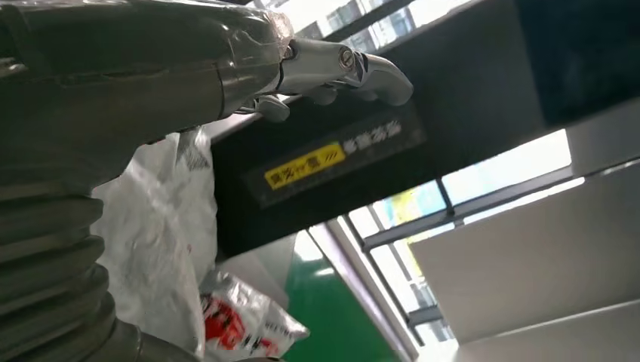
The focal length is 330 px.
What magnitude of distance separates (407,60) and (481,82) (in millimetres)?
66

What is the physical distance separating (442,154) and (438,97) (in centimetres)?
5.7

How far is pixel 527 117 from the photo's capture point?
11.38 inches

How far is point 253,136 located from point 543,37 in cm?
27.1

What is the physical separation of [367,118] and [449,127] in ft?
0.254

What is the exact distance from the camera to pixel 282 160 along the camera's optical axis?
355 mm

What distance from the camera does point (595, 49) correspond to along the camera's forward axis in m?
0.256

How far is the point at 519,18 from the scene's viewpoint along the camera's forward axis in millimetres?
255

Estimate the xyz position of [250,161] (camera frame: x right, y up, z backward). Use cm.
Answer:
(-7.6, 2.4, -36.2)

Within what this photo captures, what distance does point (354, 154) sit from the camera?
337 mm

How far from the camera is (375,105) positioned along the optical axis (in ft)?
1.009

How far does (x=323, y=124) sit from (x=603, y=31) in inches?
9.28

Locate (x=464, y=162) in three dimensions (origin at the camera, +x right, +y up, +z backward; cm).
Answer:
(14.3, 2.0, -32.1)

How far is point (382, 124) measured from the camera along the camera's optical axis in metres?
0.315

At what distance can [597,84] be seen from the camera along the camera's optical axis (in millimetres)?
267

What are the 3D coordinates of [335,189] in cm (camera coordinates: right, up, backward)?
(1.7, -0.7, -36.3)

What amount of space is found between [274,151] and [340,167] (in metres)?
0.072

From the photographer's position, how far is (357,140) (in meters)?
0.329
